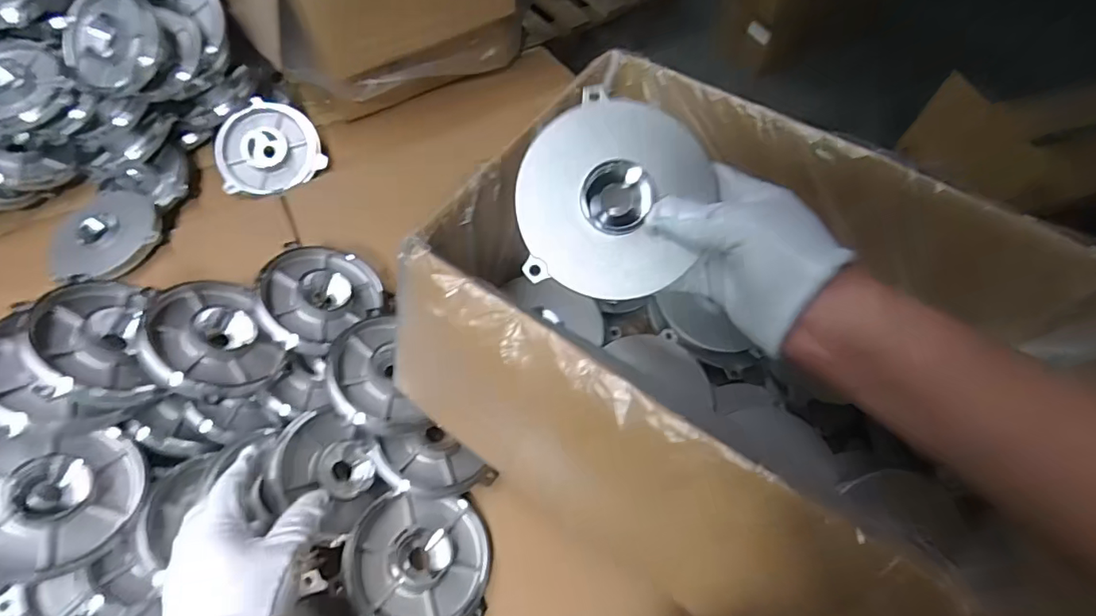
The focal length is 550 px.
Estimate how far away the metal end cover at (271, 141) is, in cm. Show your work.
Edges: (214, 157), (328, 157)
Real size ≈ 13.8 cm
Apparent size = 328 - 214 = 114 px
Distance = focal length * real size / apparent size = 550 * 13.8 / 114 = 66.6 cm
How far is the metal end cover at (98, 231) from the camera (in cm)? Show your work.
Edges: (51, 238), (162, 237)
Real size ≈ 12.2 cm
Apparent size = sqrt((162 - 51)^2 + (238 - 237)^2) = 111 px
Distance = focal length * real size / apparent size = 550 * 12.2 / 111 = 60.5 cm
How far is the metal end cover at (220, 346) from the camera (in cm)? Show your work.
Edges: (135, 351), (286, 351)
Real size ≈ 12.5 cm
Apparent size = 286 - 135 = 151 px
Distance = focal length * real size / apparent size = 550 * 12.5 / 151 = 45.5 cm
